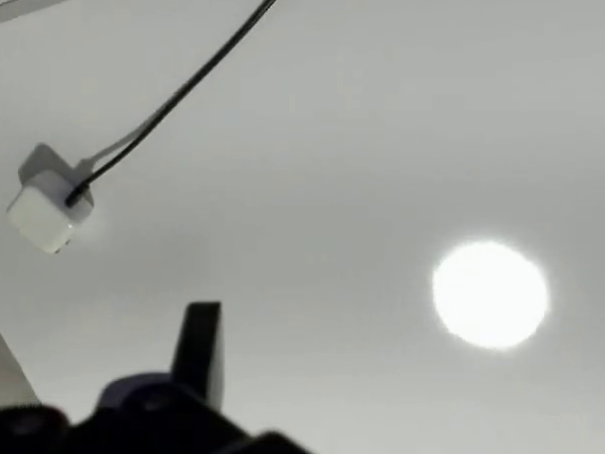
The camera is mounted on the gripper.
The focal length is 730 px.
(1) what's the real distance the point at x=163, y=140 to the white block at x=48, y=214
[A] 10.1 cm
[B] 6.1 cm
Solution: A
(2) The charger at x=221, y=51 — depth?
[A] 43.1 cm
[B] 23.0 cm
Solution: A
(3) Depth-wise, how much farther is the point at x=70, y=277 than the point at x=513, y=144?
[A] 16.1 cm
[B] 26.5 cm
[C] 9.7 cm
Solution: A
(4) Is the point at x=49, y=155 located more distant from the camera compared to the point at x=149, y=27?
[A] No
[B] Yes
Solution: B
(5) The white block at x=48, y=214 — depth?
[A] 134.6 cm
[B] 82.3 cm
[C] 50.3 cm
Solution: C
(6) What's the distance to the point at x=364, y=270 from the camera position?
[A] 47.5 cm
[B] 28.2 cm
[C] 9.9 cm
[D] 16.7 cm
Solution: A
